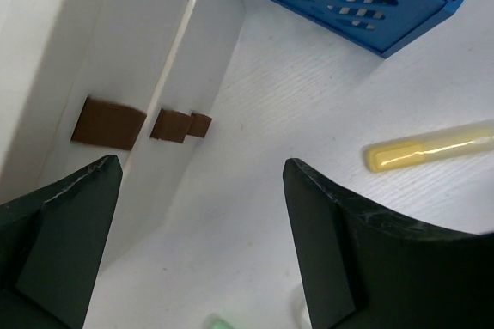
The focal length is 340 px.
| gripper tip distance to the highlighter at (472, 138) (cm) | 26.6 |
